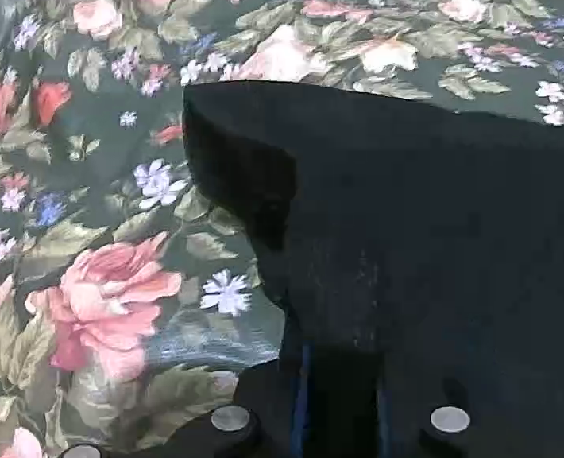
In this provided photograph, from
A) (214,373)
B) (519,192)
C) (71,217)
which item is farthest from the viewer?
(71,217)

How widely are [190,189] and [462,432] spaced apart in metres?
0.127

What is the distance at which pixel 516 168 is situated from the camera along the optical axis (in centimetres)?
15.3

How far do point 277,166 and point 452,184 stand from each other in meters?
0.056

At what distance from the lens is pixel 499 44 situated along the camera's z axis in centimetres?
21.7

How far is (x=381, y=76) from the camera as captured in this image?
0.196 m

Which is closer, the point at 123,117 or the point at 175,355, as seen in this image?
the point at 175,355

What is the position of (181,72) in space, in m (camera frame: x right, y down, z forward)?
(-0.058, -0.087, 0.263)

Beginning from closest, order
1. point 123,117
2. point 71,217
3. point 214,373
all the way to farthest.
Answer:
point 214,373
point 71,217
point 123,117

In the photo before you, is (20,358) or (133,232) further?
(133,232)

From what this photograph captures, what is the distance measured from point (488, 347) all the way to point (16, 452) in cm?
13.9

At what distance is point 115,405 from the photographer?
11.7cm

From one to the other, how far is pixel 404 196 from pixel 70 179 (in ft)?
0.524

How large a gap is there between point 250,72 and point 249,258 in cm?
12.7

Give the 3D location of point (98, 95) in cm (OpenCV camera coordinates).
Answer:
(-10.4, -7.2, 25.2)

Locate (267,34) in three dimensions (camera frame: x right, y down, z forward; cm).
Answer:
(-1.0, -10.6, 25.3)

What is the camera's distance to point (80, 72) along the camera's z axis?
10.06 inches

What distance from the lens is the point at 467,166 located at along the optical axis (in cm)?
15.3

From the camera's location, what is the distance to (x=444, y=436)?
0.072 metres

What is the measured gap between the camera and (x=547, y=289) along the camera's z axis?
0.423ft

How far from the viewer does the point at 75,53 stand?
0.852 feet

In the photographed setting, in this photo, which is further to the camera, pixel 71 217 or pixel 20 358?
pixel 71 217

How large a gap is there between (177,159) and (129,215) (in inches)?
1.45
